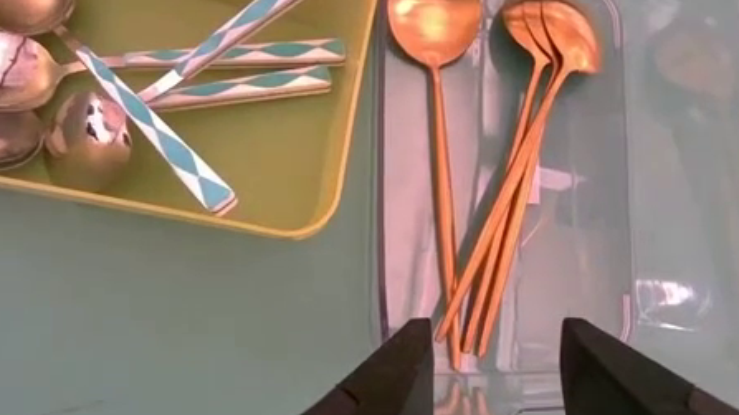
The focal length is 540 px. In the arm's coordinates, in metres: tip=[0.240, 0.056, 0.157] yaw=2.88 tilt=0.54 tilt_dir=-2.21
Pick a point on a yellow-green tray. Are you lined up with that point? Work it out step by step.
Yellow-green tray: pixel (314, 187)
Spot straight below the gripper: (392, 343)
Offset right in the picture ≈ -0.040 m
Offset up in the picture ≈ 0.074 m
Picture right, in the arm's axes = (cos(yaw), sin(yaw)) = (cos(2.88), sin(2.88)) = (-0.966, 0.259)
Picture up, in the arm's axes = (-sin(yaw), cos(yaw)) = (-0.259, -0.966)
Move = offset right × picture right + offset up × picture up = -0.040 × (-0.966, 0.259) + 0.074 × (-0.259, -0.966) = (0.019, -0.082) m
Target = tip + move = (0.240, 0.056) + (0.019, -0.082) = (0.259, -0.026) m
Distance to move = √(0.019² + (-0.082)²) = 0.084 m
Lined up (within 0.02 m)? 0.084 ≥ 0.02, so no
